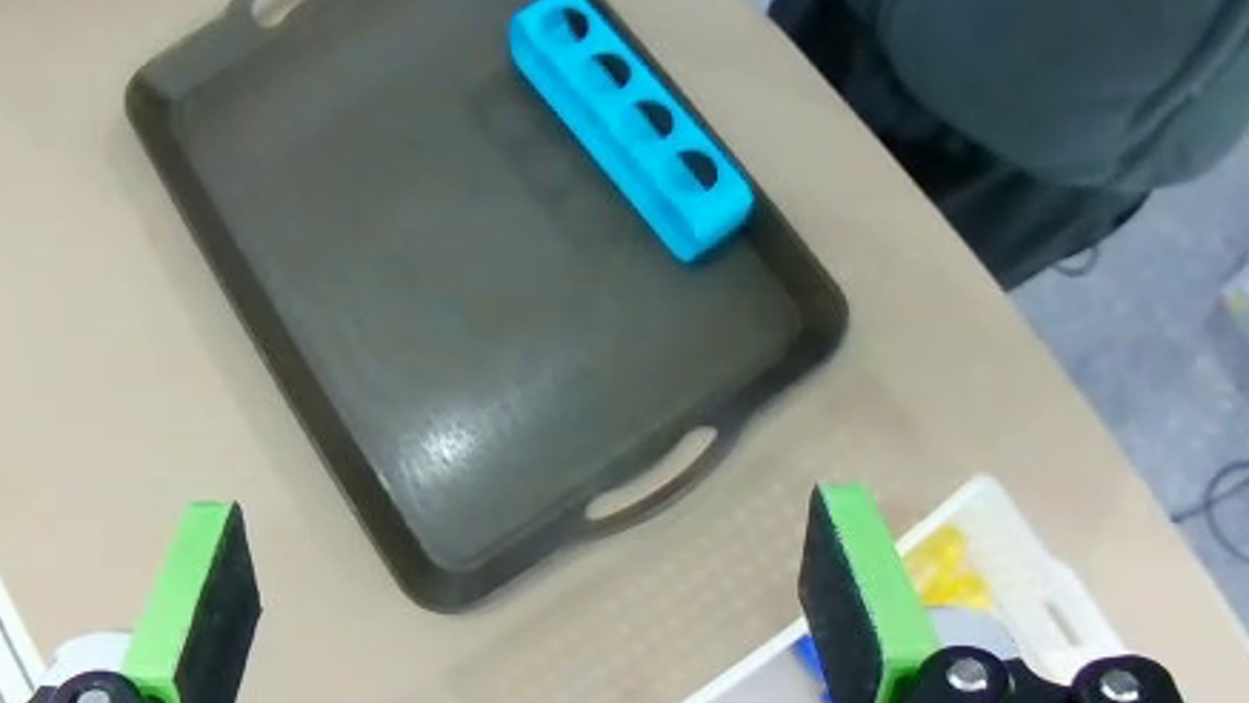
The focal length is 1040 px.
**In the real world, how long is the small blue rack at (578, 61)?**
Roughly 0.174 meters

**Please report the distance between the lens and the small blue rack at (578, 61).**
Roughly 0.577 meters

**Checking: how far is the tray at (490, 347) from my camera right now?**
Roughly 0.581 meters

